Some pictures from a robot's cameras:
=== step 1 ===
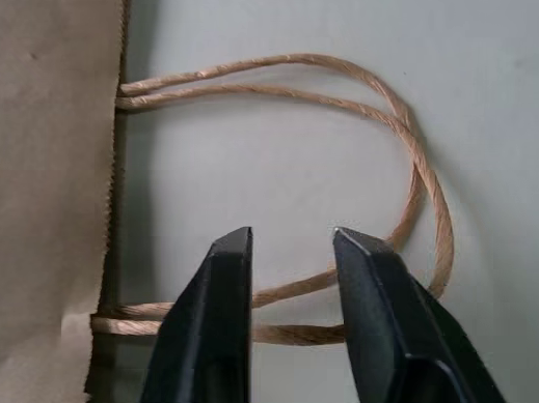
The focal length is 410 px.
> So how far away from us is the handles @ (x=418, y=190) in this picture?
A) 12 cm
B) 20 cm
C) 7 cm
A)
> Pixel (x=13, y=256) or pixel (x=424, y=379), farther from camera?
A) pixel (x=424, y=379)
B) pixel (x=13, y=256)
B)
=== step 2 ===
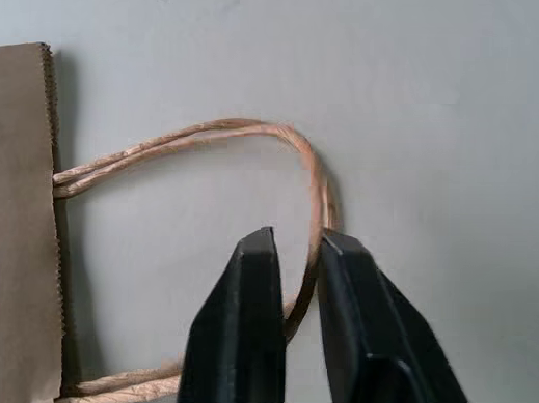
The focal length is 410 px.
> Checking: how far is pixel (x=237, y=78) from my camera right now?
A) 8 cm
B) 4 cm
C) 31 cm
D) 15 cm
D)
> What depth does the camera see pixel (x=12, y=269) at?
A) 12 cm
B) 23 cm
A)
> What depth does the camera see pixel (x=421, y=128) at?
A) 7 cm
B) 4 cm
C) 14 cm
C)
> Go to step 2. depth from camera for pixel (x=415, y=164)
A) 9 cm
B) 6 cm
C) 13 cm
C)
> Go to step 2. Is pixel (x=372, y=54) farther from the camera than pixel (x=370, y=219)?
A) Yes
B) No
A)
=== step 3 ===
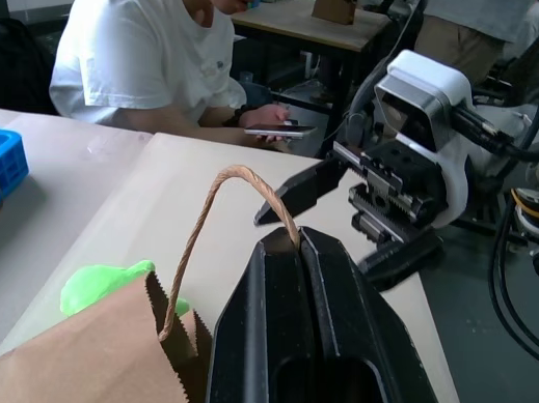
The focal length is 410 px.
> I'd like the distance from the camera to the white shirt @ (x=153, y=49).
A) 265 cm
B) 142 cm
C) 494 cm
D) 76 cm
D)
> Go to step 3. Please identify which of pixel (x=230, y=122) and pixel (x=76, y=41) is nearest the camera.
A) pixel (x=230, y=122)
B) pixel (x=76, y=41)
B)
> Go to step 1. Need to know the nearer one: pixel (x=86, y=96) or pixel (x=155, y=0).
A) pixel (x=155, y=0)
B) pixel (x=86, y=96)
B)
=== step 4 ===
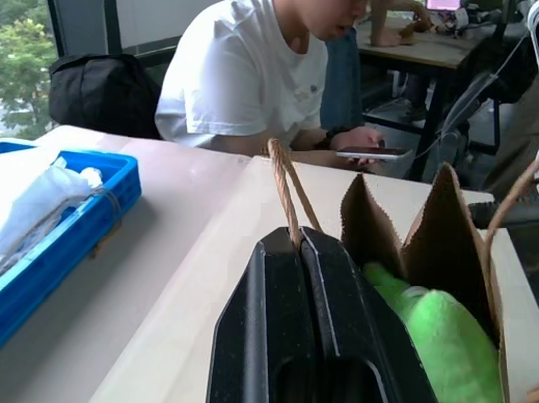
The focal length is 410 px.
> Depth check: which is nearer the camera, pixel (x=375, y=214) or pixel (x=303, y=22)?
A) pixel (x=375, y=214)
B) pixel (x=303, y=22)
A)
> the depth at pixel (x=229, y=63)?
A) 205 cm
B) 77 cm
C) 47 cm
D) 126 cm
B)
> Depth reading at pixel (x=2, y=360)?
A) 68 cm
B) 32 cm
B)
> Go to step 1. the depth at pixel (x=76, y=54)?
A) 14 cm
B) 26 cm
A)
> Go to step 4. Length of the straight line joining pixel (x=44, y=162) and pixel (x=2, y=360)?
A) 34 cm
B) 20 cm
B)
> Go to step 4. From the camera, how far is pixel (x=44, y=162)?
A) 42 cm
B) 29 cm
A)
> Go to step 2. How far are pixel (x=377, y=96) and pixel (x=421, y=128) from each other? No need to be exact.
2 cm.
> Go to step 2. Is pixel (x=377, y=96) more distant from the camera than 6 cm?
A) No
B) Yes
B)
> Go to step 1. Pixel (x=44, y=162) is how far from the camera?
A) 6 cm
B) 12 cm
B)
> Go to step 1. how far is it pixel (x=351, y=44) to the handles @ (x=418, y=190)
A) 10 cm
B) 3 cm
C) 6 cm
C)
